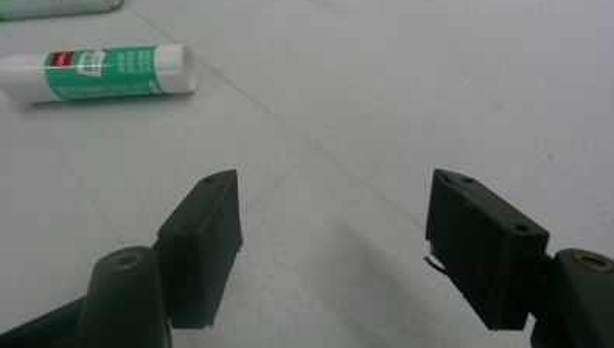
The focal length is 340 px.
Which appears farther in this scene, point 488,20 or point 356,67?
point 488,20

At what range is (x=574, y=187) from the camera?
14.8 cm

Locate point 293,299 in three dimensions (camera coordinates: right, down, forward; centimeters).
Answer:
(-0.5, 4.7, 12.5)

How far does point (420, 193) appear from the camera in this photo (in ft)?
0.49

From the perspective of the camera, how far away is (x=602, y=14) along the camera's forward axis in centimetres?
21.5

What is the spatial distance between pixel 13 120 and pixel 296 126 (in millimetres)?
155

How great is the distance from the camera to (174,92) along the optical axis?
181 mm

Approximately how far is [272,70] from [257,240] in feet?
0.34

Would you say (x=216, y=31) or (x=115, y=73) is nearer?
(x=115, y=73)

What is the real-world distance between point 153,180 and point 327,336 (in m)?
0.10

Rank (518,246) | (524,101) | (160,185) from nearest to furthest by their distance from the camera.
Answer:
(518,246) < (160,185) < (524,101)

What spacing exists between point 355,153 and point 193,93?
0.10m

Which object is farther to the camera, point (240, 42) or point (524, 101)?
point (240, 42)

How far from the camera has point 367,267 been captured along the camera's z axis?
131mm

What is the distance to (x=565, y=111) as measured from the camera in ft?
0.56

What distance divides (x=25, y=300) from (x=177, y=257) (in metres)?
0.11

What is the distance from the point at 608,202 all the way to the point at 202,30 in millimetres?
236

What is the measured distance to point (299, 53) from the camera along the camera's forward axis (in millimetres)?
204

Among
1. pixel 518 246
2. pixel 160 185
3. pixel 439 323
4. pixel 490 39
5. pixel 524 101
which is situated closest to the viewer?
pixel 518 246

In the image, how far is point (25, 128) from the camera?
177mm

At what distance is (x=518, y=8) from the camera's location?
0.730 feet

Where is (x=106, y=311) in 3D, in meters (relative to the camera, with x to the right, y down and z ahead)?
(-0.032, 0.022, 0.052)

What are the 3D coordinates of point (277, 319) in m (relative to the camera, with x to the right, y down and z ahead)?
(-0.011, 0.053, 0.121)
